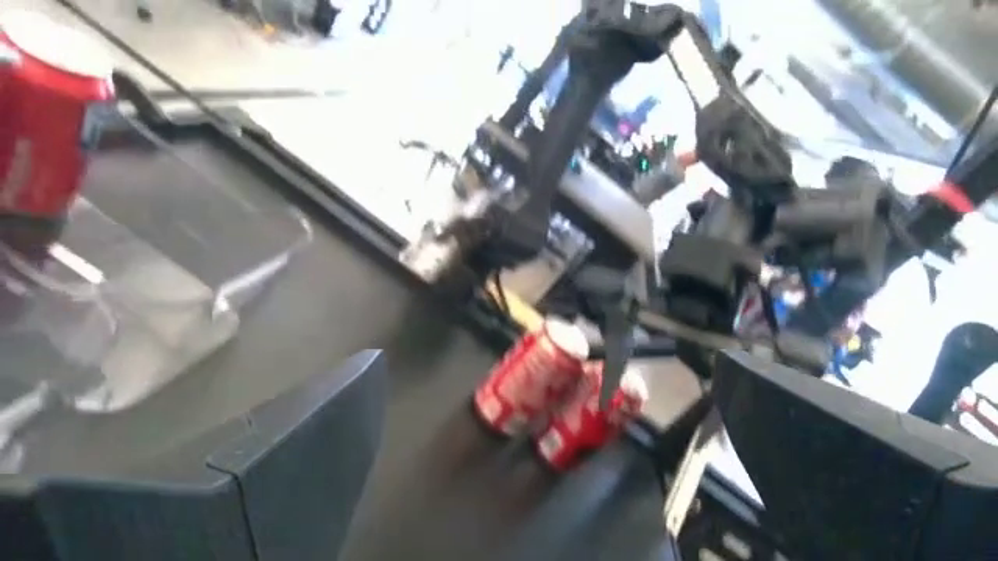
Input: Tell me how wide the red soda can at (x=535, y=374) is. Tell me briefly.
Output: 2.8 inches or so.
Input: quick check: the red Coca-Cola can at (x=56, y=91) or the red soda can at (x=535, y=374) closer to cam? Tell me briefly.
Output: I'd say the red Coca-Cola can.
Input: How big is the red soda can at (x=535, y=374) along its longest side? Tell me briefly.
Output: Roughly 5.2 inches at its longest.
